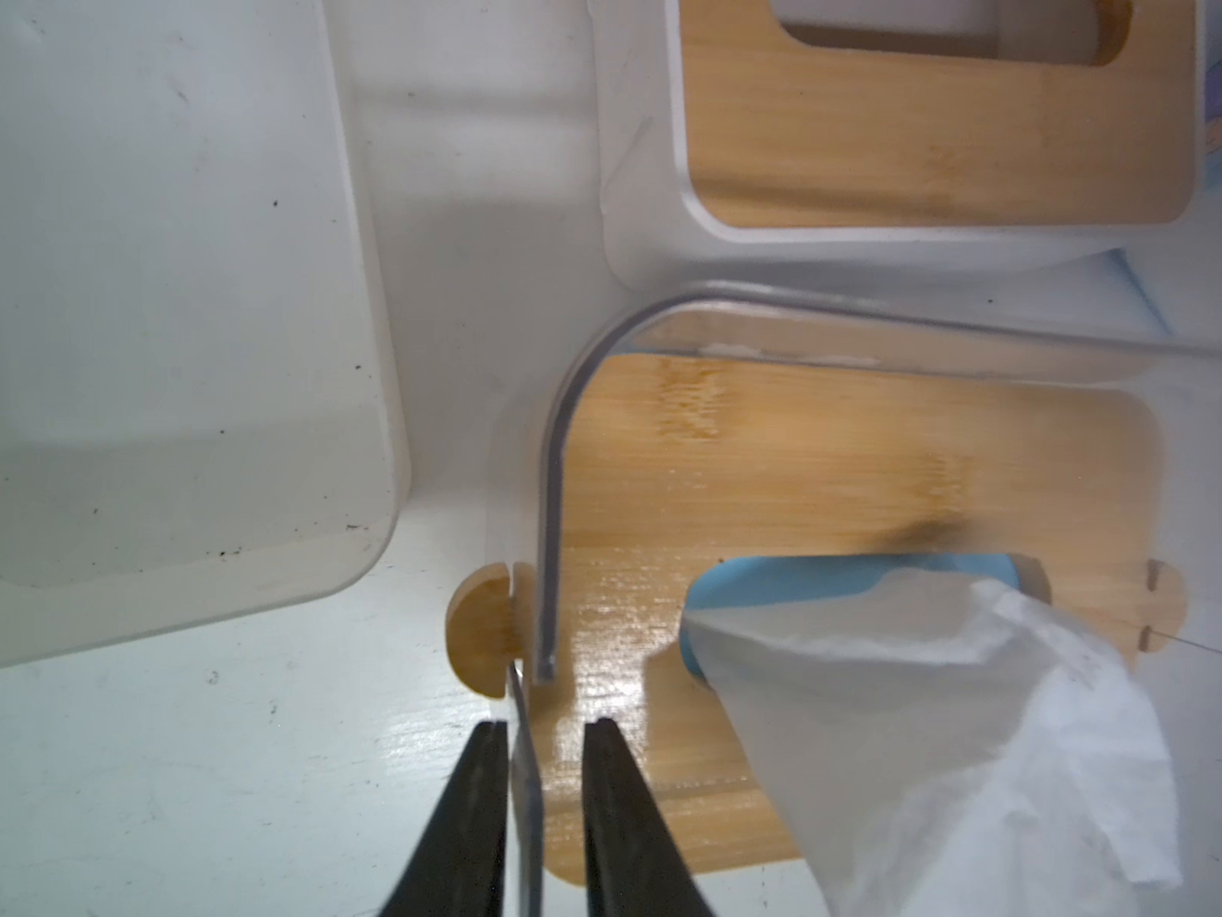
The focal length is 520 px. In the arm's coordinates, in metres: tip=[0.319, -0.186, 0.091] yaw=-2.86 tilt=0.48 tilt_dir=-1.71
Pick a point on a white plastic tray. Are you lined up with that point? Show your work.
White plastic tray: pixel (103, 319)
Where the gripper would land: (538, 711)
Error right in the image ≈ -0.113 m
Error up in the image ≈ 0.085 m
Image right, in the arm's axes = (cos(yaw), sin(yaw)) = (cos(-2.86), sin(-2.86)) = (-0.961, -0.278)
Image up, in the arm's axes = (-sin(yaw), cos(yaw)) = (0.278, -0.961)
Move = error right × image right + error up × image up = -0.113 × (-0.961, -0.278) + 0.085 × (0.278, -0.961) = (0.132, -0.050) m
Goal = tip + move = (0.319, -0.186) + (0.132, -0.050) = (0.451, -0.236) m
Distance to move = √(0.132² + (-0.050)²) = 0.141 m
Lined up (within 0.02 m)? 0.141 ≥ 0.02, so no
